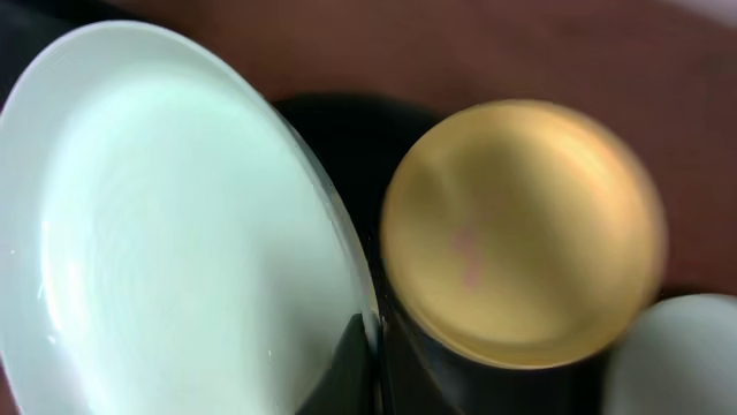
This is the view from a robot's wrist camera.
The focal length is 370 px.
The camera's distance to the surface at 654,254 comes out to 263 millimeters.
The scene depth at the surface at 548,263 is 283 millimeters.
The distance from the camera to the surface at 493,398 is 262 millimeters.
The direct distance between the surface at 465,277 and the surface at 654,254 works out to 133 millimeters.
